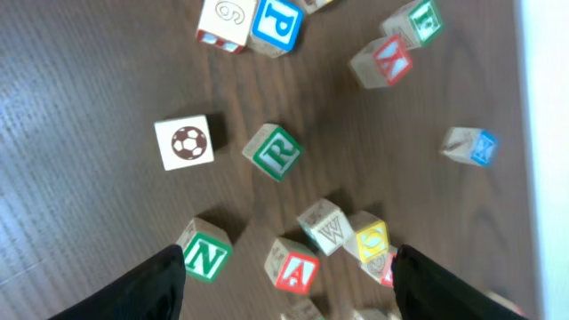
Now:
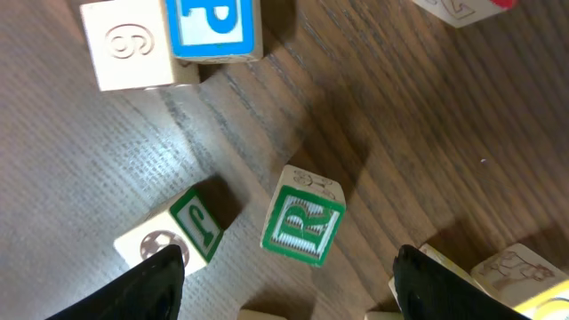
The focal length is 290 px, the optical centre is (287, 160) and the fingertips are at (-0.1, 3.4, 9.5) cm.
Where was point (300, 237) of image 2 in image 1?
[275, 159]
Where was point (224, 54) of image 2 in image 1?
[274, 45]
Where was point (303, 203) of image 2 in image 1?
[284, 140]
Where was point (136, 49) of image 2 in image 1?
[232, 18]
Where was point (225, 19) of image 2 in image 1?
[283, 29]
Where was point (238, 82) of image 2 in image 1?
[257, 64]
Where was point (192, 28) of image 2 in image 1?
[266, 24]
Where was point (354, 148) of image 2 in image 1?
[305, 130]
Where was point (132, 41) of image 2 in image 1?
[232, 13]
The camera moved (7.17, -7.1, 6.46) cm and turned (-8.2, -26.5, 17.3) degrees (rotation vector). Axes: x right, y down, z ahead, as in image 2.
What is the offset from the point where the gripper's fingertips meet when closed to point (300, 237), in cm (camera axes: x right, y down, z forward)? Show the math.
In image 1: (275, 159)
Lens distortion: small
With the camera's turn undone = (275, 159) rotated by (8.2, 26.5, -17.3) degrees = (409, 97)
Disparity in y = 97 - 237 = -140 px
Pixels from centre = 97 - 160 = -63 px
Depth = (focal length * move down - pixels from centre * move ahead) / disparity = (290 * (-7.1) - (-63) * 6.46) / (-140) = (-2059 - (-406.98)) / (-140) = -1652.02 / (-140) = 11.8 cm
Right of the camera = (x - centre x) * depth / focal length = (300 - 287) * 11.8 / 290 = 0.5 cm
Down from the camera = (y - centre y) * depth / focal length = (237 - 160) * 11.8 / 290 = 3.1 cm
From the fingertips = (right, down, depth) - fingertips = (0.5, 3.1, 11.8) - (-0.1, 3.4, 9.5) = (0.6, -0.3, 2.3) cm
Between the fingers? no
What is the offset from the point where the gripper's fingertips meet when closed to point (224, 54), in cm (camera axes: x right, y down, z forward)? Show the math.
In image 1: (274, 45)
Lens distortion: small
With the camera's turn undone = (274, 45) rotated by (8.2, 26.5, -17.3) degrees = (370, -27)
Disparity in x = 370 - 224 = 146 px
Pixels from centre = 370 - 287 = 83 px
Depth = (focal length * move right - pixels from centre * move ahead) / disparity = (290 * 7.17 - 83 * 6.46) / 146 = (2079.3 - 536.18) / 146 = 1543.12 / 146 = 10.6 cm
Right of the camera = (x - centre x) * depth / focal length = (224 - 287) * 10.6 / 290 = -2.3 cm
Down from the camera = (y - centre y) * depth / focal length = (54 - 160) * 10.6 / 290 = -3.9 cm
From the fingertips = (right, down, depth) - fingertips = (-2.3, -3.9, 10.6) - (-0.1, 3.4, 9.5) = (-2.2, -7.3, 1.1) cm
Between the fingers? no
